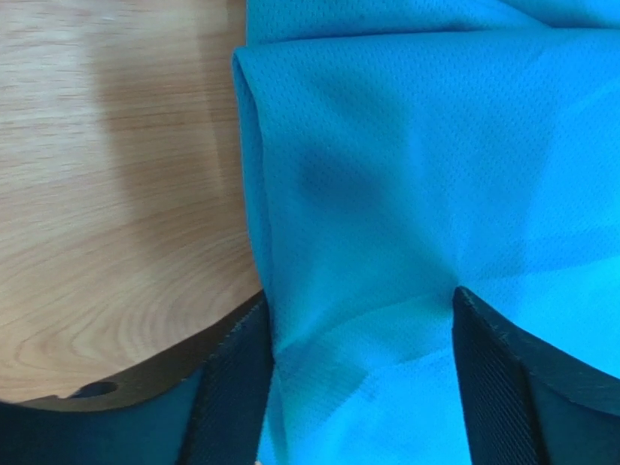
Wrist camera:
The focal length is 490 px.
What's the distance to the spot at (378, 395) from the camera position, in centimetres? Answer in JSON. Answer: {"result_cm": 15.1}
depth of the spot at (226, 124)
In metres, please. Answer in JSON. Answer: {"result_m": 0.128}
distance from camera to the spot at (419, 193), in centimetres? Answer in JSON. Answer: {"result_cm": 12.7}
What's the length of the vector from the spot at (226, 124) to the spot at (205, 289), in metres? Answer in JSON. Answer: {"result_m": 0.050}
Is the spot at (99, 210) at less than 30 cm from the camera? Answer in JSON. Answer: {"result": true}
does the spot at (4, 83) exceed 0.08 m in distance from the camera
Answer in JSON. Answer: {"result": true}
